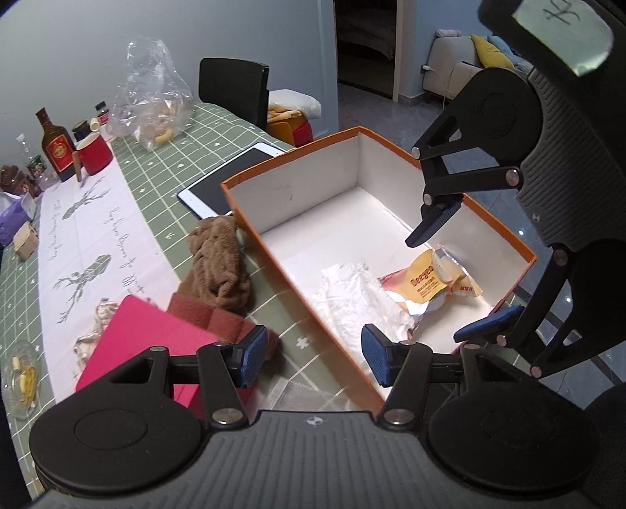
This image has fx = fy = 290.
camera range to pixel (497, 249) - 0.274 m.
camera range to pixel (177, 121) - 0.602 m.
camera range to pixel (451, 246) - 0.342 m.
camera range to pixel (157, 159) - 0.593 m.
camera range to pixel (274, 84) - 1.167 m.
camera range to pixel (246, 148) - 0.567 m.
